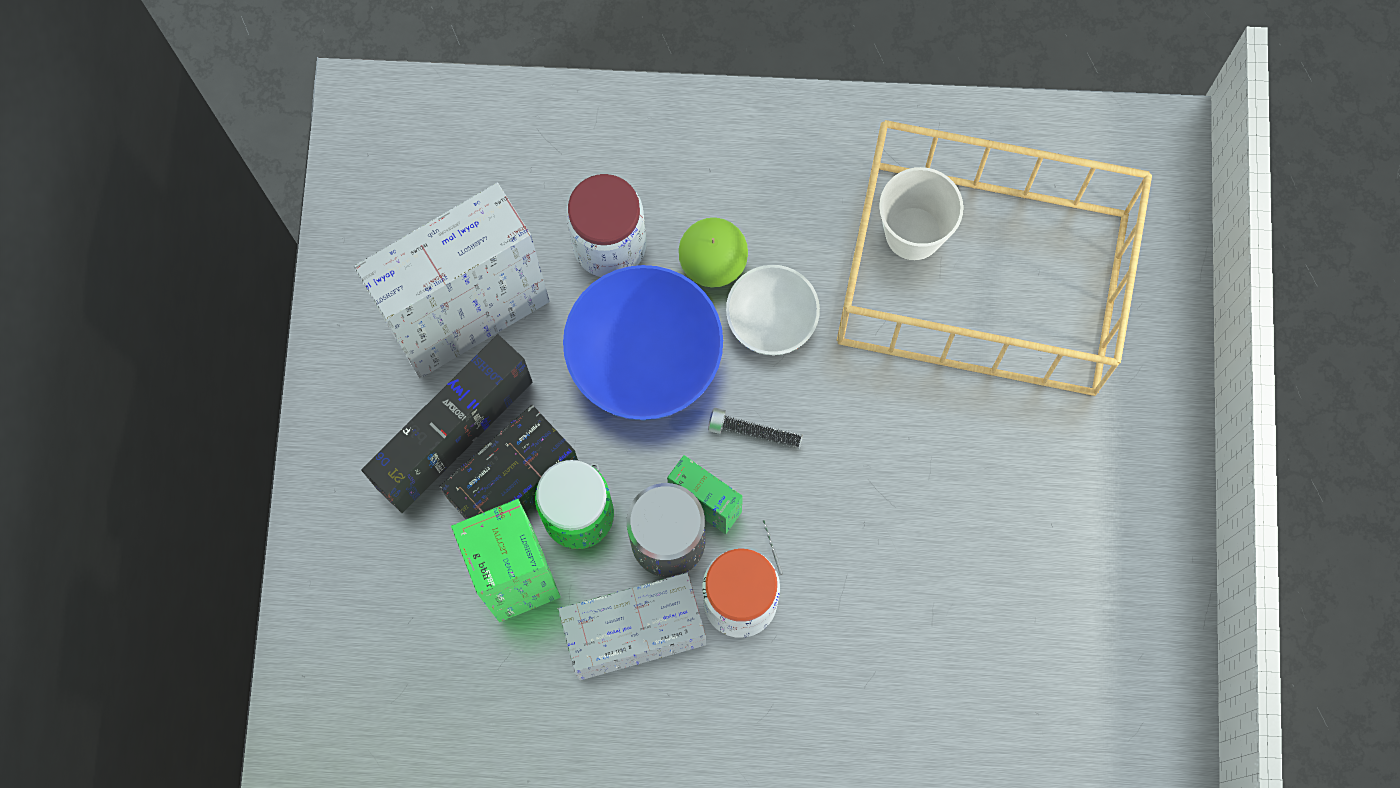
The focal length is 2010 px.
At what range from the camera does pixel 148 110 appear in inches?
81.87

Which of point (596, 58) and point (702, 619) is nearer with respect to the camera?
point (702, 619)

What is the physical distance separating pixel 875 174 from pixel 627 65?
3.413ft

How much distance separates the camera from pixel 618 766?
194.1 centimetres

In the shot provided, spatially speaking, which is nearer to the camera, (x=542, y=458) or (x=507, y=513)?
(x=507, y=513)

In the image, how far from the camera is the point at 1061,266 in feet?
6.76

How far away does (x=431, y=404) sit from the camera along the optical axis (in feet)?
6.35

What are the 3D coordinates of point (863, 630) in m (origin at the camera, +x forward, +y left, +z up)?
(1.971, -0.161, -0.232)

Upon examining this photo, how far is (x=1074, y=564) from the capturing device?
1.99 m

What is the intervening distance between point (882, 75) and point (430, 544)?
1.23 m

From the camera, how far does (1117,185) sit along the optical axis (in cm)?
208.3

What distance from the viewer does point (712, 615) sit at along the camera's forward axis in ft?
6.24

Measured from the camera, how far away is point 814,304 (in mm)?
2028

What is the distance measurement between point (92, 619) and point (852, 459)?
769mm

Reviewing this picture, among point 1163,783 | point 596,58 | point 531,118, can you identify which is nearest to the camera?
point 1163,783

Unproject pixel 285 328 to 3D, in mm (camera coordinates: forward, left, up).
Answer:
(2742, 567, 90)

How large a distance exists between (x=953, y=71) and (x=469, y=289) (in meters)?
1.24
